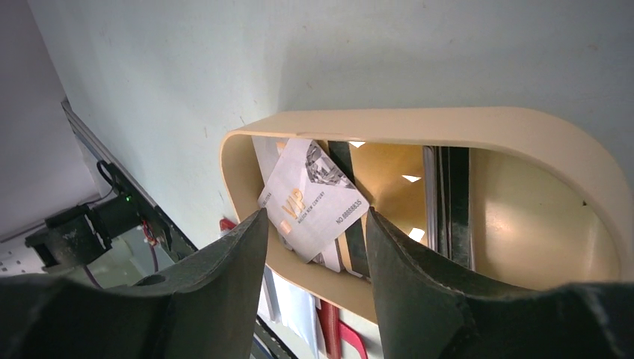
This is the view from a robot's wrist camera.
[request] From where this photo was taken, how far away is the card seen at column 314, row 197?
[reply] 176 mm
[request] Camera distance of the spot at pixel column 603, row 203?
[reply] 76 mm
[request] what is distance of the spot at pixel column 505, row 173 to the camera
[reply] 121 mm
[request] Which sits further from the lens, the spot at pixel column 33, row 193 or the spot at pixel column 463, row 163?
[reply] the spot at pixel column 33, row 193
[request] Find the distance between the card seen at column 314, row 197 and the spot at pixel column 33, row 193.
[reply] 855 mm
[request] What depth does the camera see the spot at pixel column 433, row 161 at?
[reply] 123 mm
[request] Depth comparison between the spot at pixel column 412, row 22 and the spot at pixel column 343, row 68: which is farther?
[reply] the spot at pixel column 343, row 68
